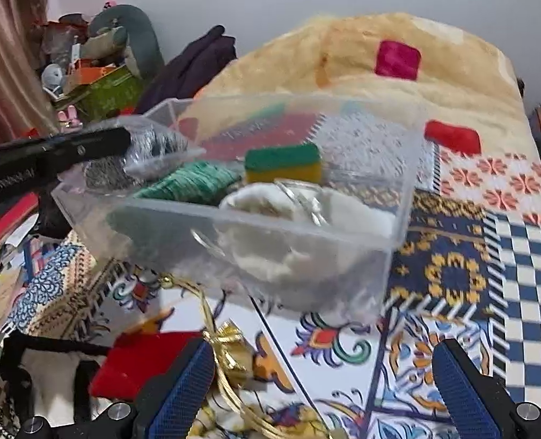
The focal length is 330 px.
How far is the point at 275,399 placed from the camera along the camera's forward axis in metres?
0.155

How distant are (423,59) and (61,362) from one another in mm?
707

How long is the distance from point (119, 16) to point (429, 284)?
195.3 centimetres

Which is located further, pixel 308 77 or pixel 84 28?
pixel 84 28

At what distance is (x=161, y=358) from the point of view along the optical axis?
0.501 feet

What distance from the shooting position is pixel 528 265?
0.180 m

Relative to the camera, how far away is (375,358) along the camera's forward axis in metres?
0.161

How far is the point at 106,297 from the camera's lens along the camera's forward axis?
23.8cm

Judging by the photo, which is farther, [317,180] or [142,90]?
[142,90]

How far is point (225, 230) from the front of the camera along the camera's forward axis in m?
0.166

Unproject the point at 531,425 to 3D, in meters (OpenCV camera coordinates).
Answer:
(0.061, 0.048, 0.048)

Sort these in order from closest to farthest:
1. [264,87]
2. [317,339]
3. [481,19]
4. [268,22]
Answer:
[317,339]
[264,87]
[481,19]
[268,22]

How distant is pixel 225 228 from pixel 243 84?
2.083 ft

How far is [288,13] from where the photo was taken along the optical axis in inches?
51.75

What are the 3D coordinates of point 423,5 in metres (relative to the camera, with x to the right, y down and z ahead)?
(0.581, -0.927, 1.066)

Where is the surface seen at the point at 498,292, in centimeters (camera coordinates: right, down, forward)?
(14.4, 4.4, 17.1)

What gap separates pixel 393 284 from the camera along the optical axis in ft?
0.635

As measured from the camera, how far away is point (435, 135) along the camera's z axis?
0.436 meters

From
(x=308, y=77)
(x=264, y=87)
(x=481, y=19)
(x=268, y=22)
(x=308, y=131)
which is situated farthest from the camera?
(x=268, y=22)

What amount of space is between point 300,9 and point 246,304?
1.480 meters

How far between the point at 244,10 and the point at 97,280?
152.9 centimetres

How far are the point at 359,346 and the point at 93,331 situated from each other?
191mm

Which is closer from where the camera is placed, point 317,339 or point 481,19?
point 317,339
